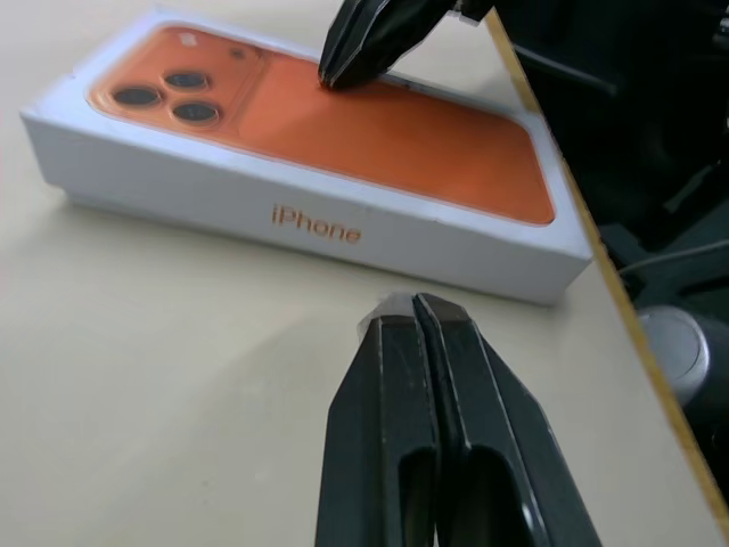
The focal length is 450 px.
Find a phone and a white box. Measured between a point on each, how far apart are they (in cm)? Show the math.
Phone: at (201, 84), depth: about 14.6 cm
White box: at (112, 162), depth: about 12.5 cm
Offset across the image: about 3.5 cm
Depth offset = 14.6 - 12.5 = 2.1 cm
Total distance = sqrt(offset across the image^2 + depth offset^2) = sqrt(3.5^2 + 2.1^2) = 4.1 cm
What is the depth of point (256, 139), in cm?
13.4
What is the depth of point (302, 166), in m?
0.13
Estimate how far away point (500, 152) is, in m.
0.17
